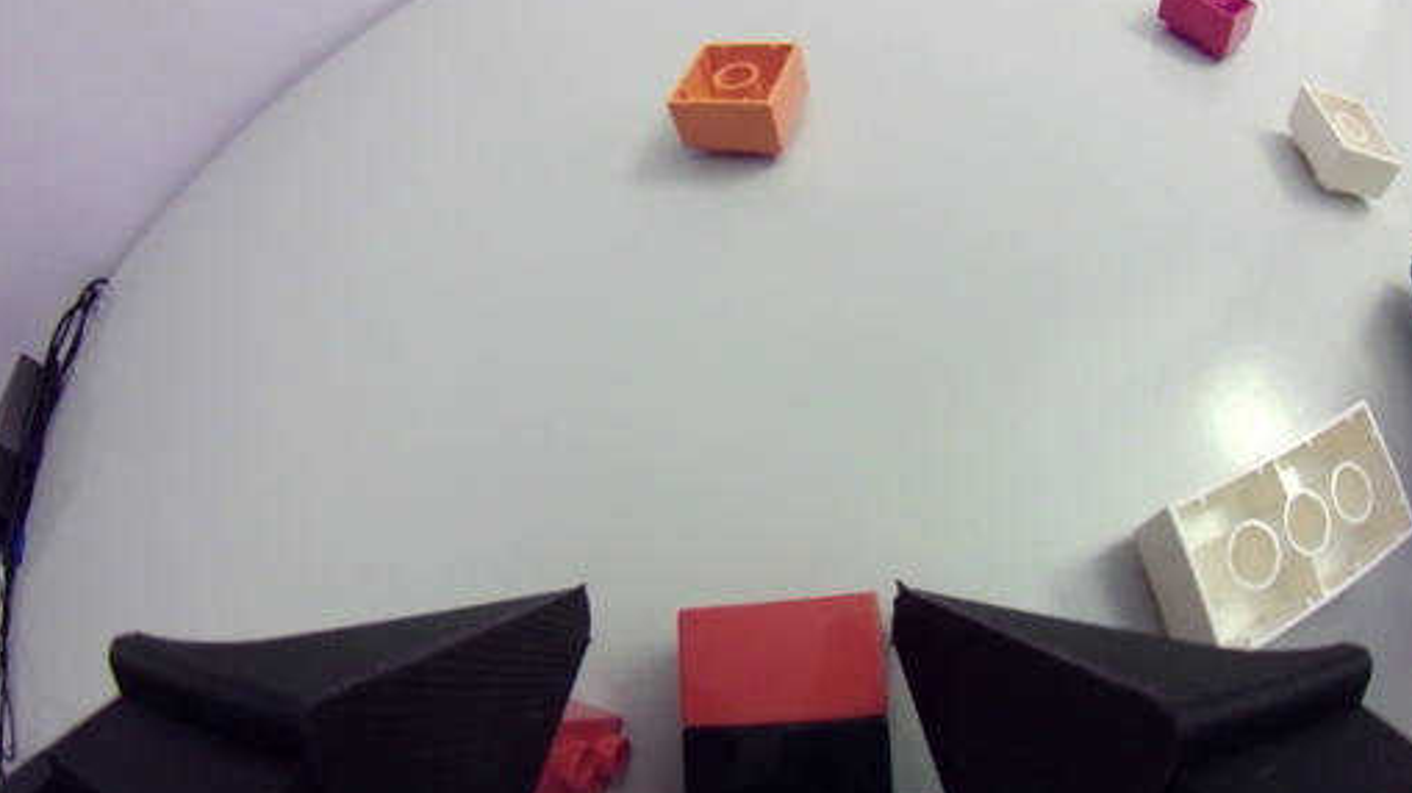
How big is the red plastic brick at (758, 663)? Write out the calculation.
True size: about 3.3 cm
Endpoints: (680, 669), (882, 654)
Size in pixels = sqrt((882 - 680)^2 + (669 - 654)^2) = 203 px
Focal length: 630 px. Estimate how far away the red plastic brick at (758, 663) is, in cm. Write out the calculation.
Distance = focal length * true size / size in pixels = 630 * 3.3 / 203 = 10.2 cm
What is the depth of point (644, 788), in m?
0.116
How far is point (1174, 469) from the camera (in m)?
0.113
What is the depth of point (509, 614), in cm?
8.6
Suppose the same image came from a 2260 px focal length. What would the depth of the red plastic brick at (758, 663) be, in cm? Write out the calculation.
Distance = focal length * true size / size in pixels = 2260 * 3.3 / 203 = 36.7 cm
